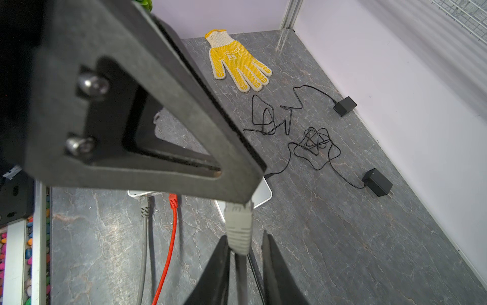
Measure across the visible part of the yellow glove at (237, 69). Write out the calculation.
Actual size ≈ 19.8 cm
Opposite edges: (210, 45), (260, 89)
Size in pixels = √((260 − 210)² + (89 − 45)²) = 67 px
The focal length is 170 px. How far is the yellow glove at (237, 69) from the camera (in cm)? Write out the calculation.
Distance = focal length × actual size ÷ size in pixels = 170 × 19.8 ÷ 67 = 50.2 cm
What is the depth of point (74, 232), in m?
0.271
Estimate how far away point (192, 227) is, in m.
0.304
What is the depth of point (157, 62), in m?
0.051
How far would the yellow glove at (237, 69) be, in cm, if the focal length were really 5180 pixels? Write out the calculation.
Distance = focal length × actual size ÷ size in pixels = 5180 × 19.8 ÷ 67 = 1530.8 cm
